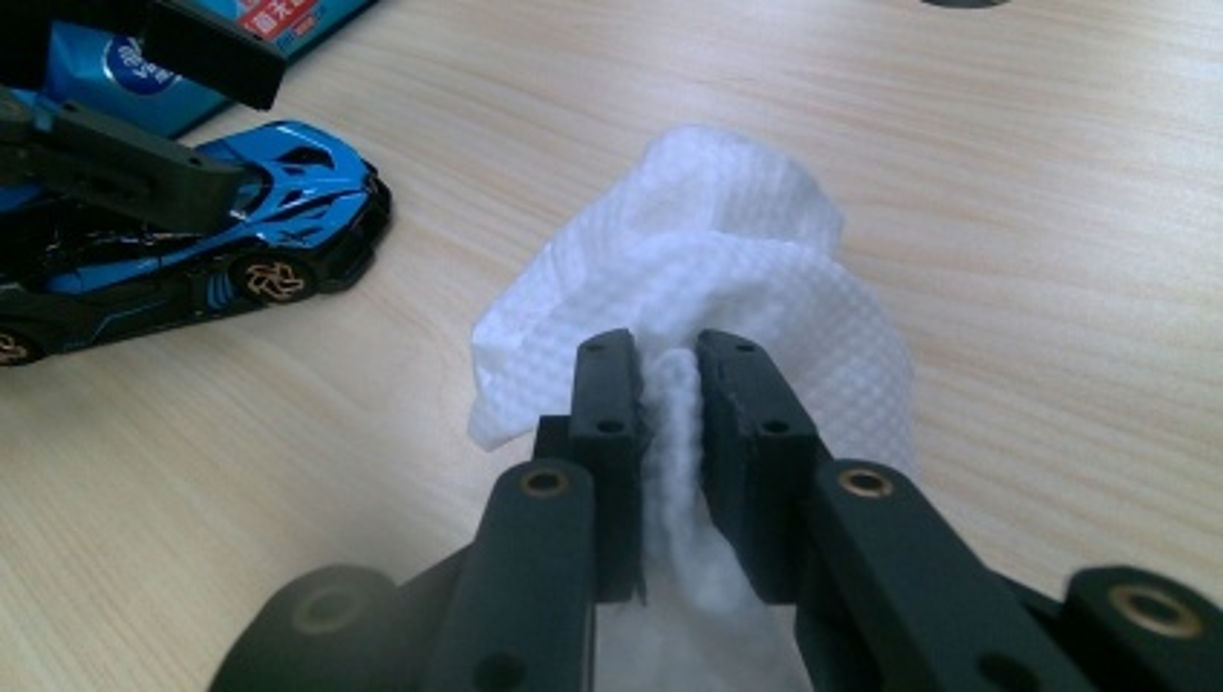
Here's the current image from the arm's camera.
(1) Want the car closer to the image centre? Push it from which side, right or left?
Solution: left
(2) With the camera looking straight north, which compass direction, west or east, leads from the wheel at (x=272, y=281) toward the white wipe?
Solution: east
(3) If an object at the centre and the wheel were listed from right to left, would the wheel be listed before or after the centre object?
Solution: after
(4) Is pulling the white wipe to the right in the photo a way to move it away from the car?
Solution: yes
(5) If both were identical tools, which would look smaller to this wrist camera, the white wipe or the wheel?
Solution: the wheel
